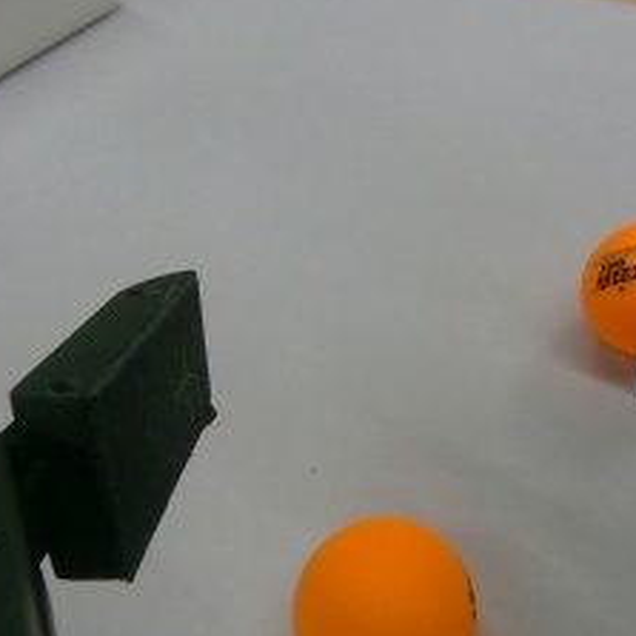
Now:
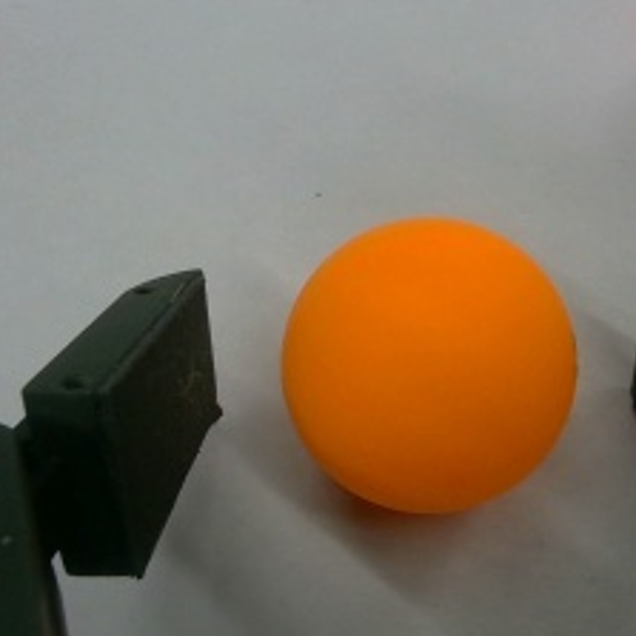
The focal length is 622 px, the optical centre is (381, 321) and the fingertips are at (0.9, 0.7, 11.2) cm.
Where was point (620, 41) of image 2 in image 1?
[518, 337]
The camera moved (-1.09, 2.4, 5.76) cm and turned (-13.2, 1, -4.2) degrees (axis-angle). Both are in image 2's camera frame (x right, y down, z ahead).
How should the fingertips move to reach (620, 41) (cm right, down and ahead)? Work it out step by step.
Match in image 1: (518, 337)
Lens distortion: small
With the camera's turn undone = (518, 337) rotated by (13.2, -1, 4.2) degrees = (513, 202)
Shift in y = 202 - 41 = 161 px
Pixels from centre = 202 - 321 = -119 px
Depth = (focal length * move down - pixels from centre * move ahead) / shift = (622 * 2.4 - (-119) * 5.76) / 161 = (1492.8 - (-685.44)) / 161 = 2178.24 / 161 = 13.5 cm
Right of the camera = (x - centre x) * depth / focal length = (620 - 381) * 13.5 / 622 = 5.2 cm
Down from the camera = (y - centre y) * depth / focal length = (41 - 321) * 13.5 / 622 = -6.1 cm
From the fingertips = (right, down, depth) - fingertips = (5.2, -6.1, 13.5) - (0.9, 0.7, 11.2) = (4.3, -6.8, 2.3) cm
If I closed now, would that point be between the fingertips? no
